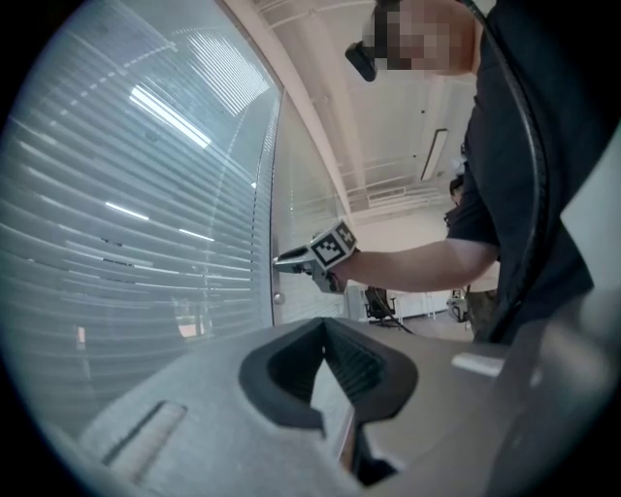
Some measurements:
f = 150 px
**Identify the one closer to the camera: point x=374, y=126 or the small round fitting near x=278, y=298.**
The small round fitting near x=278, y=298.

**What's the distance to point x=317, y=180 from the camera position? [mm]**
1044 mm.

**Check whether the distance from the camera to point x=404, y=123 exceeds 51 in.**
Yes.

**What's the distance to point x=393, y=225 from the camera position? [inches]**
132.2 in.

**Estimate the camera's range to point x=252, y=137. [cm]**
39.4 cm.

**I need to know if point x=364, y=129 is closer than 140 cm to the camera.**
No.

